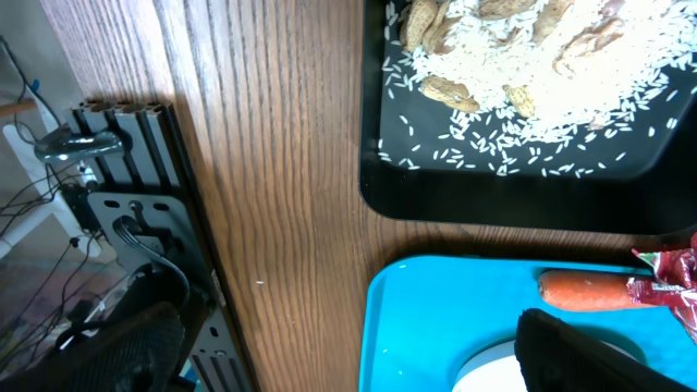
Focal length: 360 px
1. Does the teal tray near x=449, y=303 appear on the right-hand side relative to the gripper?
yep
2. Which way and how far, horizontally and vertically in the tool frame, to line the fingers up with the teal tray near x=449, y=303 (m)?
Shift 0.086 metres right and 0.144 metres down.
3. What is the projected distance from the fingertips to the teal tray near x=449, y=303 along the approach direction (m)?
Roughly 0.162 metres.
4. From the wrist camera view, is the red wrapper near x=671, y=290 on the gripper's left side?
nope
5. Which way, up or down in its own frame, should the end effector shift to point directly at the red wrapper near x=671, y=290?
Shift down.
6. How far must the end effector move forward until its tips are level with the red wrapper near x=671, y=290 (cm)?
Around 10.1 centimetres to go.
